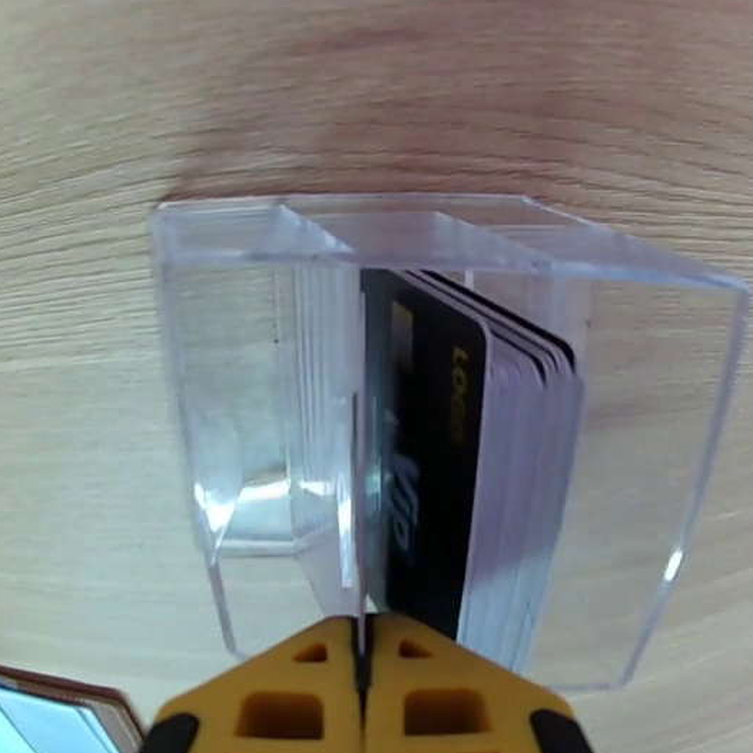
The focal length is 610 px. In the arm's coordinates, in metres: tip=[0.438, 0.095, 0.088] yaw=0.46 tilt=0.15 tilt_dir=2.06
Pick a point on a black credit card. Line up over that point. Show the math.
Black credit card: at (430, 344)
Where the gripper would land: (364, 429)
Error right in the image ≈ 0.010 m
Error up in the image ≈ 0.044 m
Image right, in the arm's axes = (cos(yaw), sin(yaw)) = (cos(0.46), sin(0.46)) = (0.896, 0.444)
Image up, in the arm's axes = (-sin(yaw), cos(yaw)) = (-0.444, 0.896)
Move = error right × image right + error up × image up = 0.010 × (0.896, 0.444) + 0.044 × (-0.444, 0.896) = (-0.011, 0.044) m
Target = tip + move = (0.438, 0.095) + (-0.011, 0.044) = (0.427, 0.139) m
Distance to move = √((-0.011)² + 0.044²) = 0.045 m
Lined up already (within 0.02 m)? 0.045 ≥ 0.02, so no
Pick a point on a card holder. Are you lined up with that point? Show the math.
Card holder: at (258, 275)
Where the gripper would land: (364, 429)
Error right in the image ≈ -0.027 m
Error up in the image ≈ 0.043 m
Image right, in the arm's axes = (cos(yaw), sin(yaw)) = (cos(0.46), sin(0.46)) = (0.896, 0.444)
Image up, in the arm's axes = (-sin(yaw), cos(yaw)) = (-0.444, 0.896)
Move = error right × image right + error up × image up = -0.027 × (0.896, 0.444) + 0.043 × (-0.444, 0.896) = (-0.043, 0.027) m
Target = tip + move = (0.438, 0.095) + (-0.043, 0.027) = (0.395, 0.122) m
Distance to move = √((-0.043)² + 0.027²) = 0.051 m
Lined up (within 0.02 m)? 0.051 ≥ 0.02, so no
